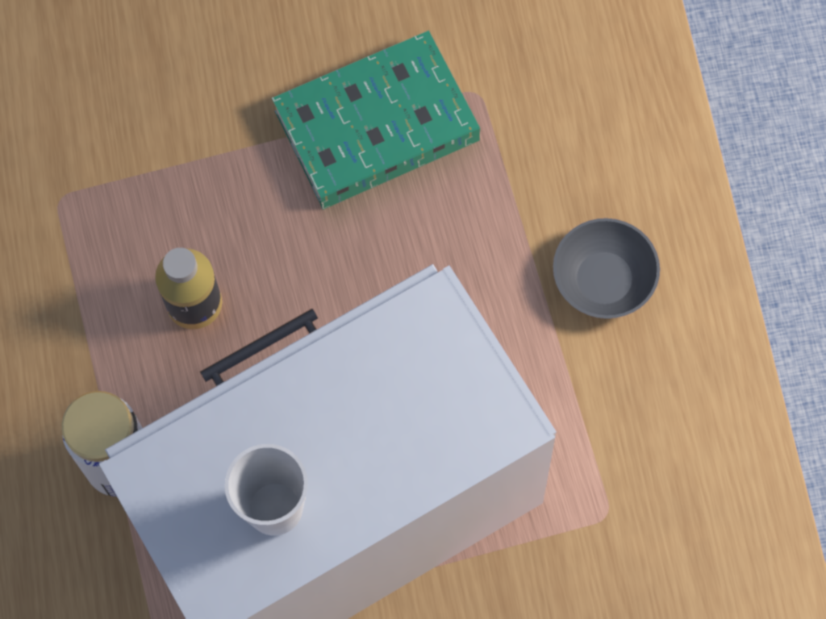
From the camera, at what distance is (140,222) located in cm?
198.7

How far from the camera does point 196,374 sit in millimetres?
1936

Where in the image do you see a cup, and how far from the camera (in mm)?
[267,488], 1652 mm

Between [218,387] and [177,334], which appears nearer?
[218,387]

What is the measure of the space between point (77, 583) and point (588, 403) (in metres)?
0.509

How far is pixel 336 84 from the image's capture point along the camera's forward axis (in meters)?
1.996

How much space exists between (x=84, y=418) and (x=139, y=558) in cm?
17.2

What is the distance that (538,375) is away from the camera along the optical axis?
75.94 inches

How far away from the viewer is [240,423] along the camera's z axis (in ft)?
5.495

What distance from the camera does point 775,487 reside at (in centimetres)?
189.0

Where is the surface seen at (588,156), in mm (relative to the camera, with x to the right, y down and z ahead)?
(174, -152, 2002)

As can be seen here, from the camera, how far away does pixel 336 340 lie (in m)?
1.697

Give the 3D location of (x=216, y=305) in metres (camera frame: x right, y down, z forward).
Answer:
(-0.188, -0.004, 1.932)

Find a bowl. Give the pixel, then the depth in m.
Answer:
(606,267), 1.959 m

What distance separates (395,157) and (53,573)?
0.515m

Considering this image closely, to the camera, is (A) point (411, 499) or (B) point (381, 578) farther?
(B) point (381, 578)

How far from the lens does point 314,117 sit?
1.985 m

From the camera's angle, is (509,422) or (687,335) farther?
(687,335)

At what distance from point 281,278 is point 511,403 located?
14.73 inches
